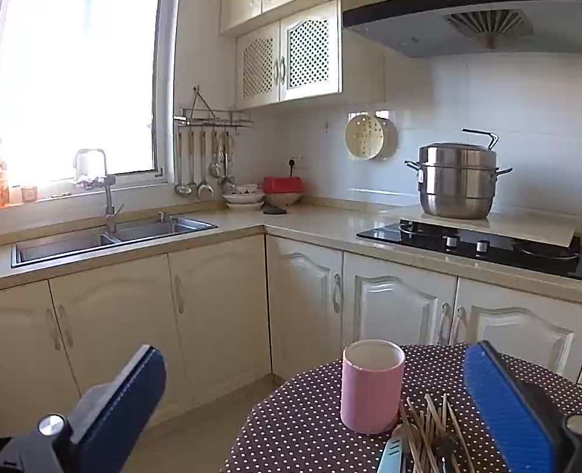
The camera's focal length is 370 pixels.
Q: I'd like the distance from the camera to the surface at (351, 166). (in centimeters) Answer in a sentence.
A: The surface at (351, 166) lies at roughly 185 cm from the camera.
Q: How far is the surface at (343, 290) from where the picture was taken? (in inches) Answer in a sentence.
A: Looking through the camera, the surface at (343, 290) is about 49 in away.
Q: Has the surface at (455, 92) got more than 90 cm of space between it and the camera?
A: yes
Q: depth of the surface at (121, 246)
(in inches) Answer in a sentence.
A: The camera is separated from the surface at (121, 246) by 46 in.
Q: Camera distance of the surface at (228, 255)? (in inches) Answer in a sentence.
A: In this image, the depth of the surface at (228, 255) is roughly 55 in.
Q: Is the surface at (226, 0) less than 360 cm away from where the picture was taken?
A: yes
